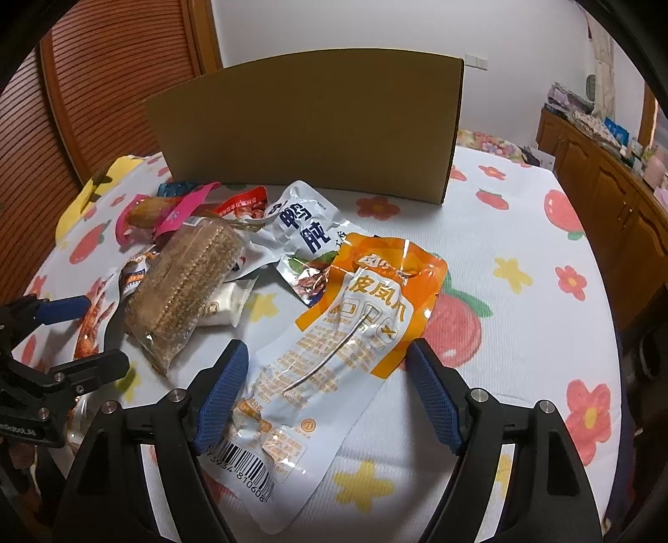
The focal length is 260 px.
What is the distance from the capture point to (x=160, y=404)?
0.062 meters

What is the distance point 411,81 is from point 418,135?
0.042m

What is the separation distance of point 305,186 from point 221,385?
0.473ft

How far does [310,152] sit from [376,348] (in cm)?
16.3

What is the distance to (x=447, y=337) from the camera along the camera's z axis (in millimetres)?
123

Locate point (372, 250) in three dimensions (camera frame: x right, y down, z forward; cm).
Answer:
(2.6, -1.5, 14.8)

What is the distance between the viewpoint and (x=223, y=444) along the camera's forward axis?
0.087 meters

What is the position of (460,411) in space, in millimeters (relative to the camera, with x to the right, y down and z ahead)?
(41, 41, 63)

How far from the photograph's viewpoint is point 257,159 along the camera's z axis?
21.6 centimetres

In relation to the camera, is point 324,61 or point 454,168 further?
point 454,168

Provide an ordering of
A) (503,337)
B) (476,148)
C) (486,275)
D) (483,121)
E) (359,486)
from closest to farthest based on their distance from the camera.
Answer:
(359,486) < (503,337) < (486,275) < (476,148) < (483,121)

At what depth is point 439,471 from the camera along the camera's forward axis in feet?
0.262

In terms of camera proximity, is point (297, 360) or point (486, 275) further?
point (486, 275)

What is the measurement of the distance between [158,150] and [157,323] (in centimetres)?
102.0

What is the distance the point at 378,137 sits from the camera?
16.9 centimetres

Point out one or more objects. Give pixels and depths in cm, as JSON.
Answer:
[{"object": "orange pouch", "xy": [334, 347], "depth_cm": 11.1}]

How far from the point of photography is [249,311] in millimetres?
144

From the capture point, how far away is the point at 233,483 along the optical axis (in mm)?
79
